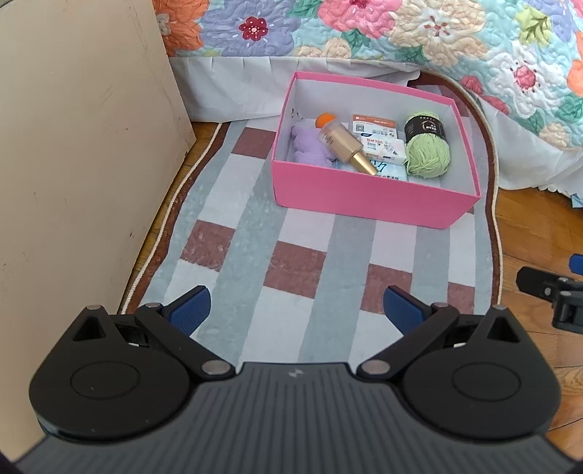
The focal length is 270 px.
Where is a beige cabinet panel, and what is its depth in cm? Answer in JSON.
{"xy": [80, 164], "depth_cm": 22.4}
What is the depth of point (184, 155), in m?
0.45
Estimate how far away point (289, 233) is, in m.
0.39
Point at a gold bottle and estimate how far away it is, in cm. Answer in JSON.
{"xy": [346, 147], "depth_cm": 39.3}
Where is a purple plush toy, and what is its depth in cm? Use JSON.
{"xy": [310, 145], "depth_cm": 41.6}
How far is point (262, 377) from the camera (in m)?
0.06
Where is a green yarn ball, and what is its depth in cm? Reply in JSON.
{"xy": [428, 155], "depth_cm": 37.7}
